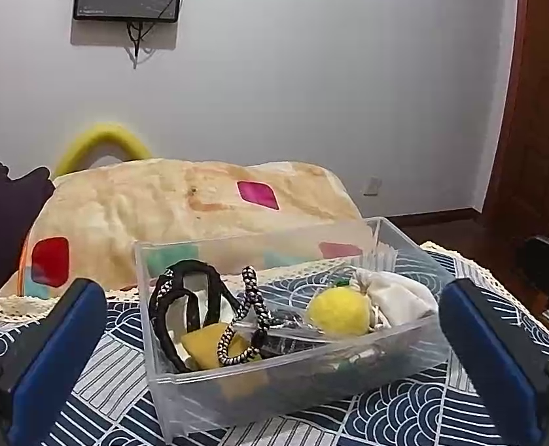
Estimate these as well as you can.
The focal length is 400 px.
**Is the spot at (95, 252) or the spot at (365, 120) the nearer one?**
the spot at (95, 252)

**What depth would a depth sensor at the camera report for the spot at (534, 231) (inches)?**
76.0 inches

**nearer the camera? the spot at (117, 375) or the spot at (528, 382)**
the spot at (528, 382)

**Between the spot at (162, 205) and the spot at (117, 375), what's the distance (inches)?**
19.3 inches

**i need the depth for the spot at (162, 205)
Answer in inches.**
29.7 inches

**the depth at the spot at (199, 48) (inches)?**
56.5 inches

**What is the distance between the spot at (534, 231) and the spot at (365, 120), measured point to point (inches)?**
46.5 inches

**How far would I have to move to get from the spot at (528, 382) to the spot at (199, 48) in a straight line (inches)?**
62.1 inches

